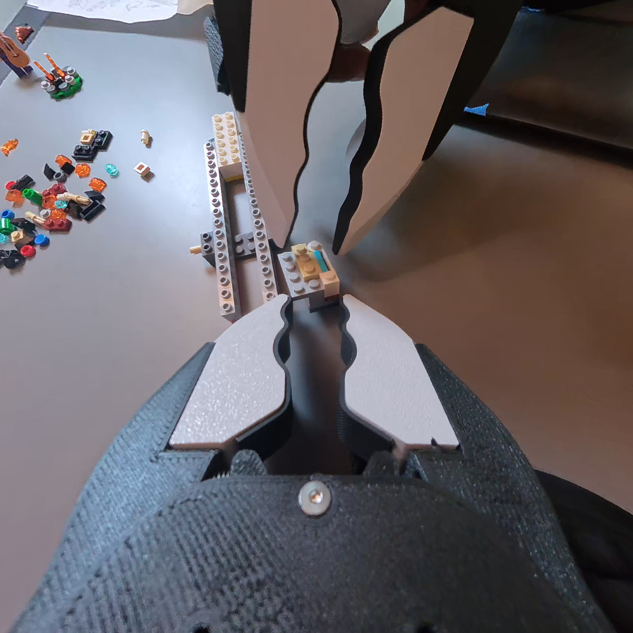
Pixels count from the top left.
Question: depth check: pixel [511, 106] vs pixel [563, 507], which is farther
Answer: pixel [511, 106]

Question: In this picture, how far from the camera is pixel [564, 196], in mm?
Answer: 156

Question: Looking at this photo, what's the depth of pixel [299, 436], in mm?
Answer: 133

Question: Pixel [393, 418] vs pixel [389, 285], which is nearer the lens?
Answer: pixel [393, 418]

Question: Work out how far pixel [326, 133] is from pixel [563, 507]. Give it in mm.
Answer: 240

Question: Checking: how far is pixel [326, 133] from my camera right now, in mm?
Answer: 193

